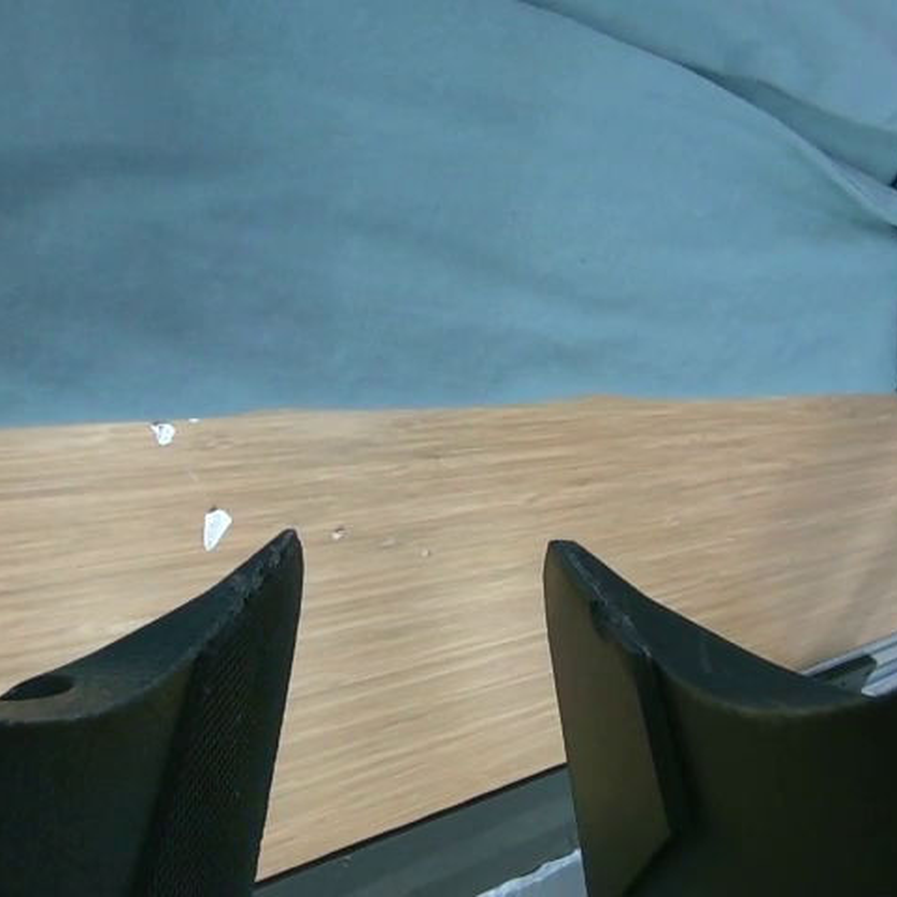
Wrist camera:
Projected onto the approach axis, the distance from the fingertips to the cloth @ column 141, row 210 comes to 8.3 cm.
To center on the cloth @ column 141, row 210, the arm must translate left.
